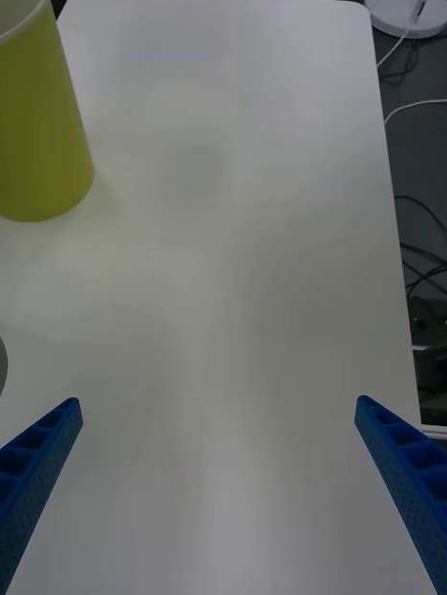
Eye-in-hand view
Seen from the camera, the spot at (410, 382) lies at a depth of 16.3 inches.
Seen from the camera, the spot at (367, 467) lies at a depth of 14.8 inches.
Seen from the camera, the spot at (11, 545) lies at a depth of 4.2 inches.
